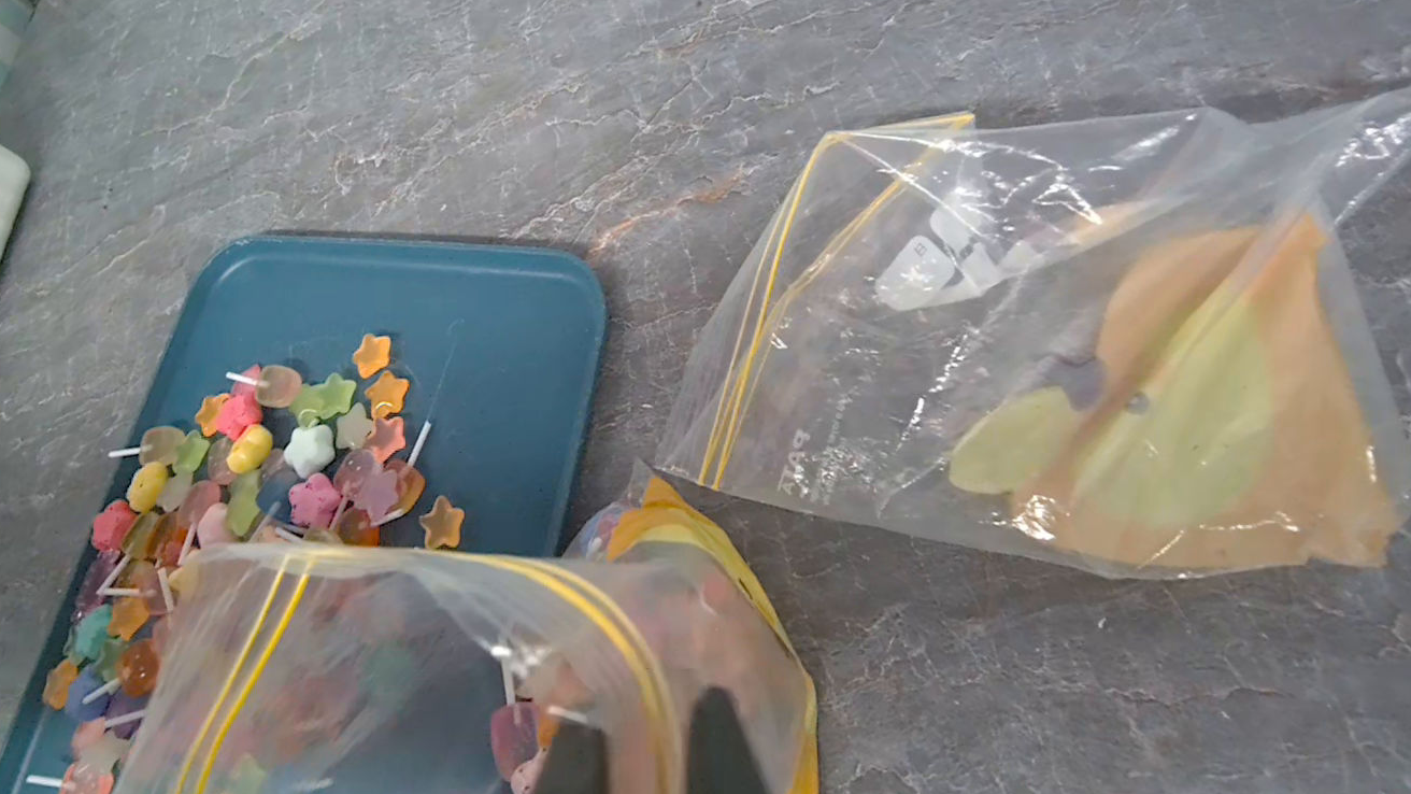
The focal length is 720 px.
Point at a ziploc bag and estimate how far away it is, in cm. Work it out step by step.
Position in the image: (1038, 337)
Opposite edges: (1052, 125), (1076, 565)
Apparent size = sqrt((1076 - 1052)**2 + (565 - 125)**2) = 441 px
Real size ~ 16.3 cm
Distance = focal length * real size / apparent size = 720 * 16.3 / 441 = 26.6 cm
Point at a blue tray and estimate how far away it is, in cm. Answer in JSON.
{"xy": [494, 315], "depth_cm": 35.6}
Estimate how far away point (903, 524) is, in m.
0.27
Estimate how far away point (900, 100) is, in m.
0.33
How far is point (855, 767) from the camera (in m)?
0.24
